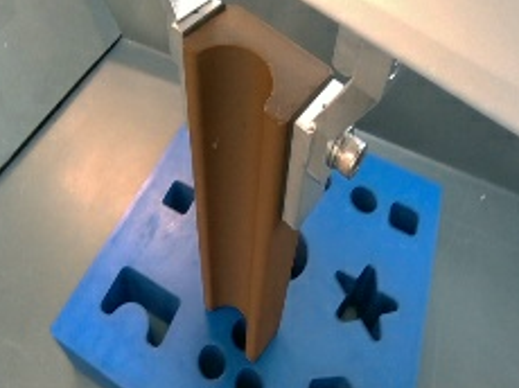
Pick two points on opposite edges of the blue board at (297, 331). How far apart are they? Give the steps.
Real span ~ 23.7 cm
Opposite edges: (70, 300), (421, 349)
Span in the image = sqrt((421 - 70)**2 + (349 - 300)**2) = 354 px
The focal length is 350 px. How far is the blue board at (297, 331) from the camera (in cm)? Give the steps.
Distance from the camera = focal length * real span / span in the image = 350 * 23.7 / 354 = 23.4 cm
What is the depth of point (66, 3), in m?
0.43
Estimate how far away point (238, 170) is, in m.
0.14
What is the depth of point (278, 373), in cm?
22.2
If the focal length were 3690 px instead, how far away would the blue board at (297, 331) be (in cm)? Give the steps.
Distance from the camera = focal length * real span / span in the image = 3690 * 23.7 / 354 = 247.0 cm
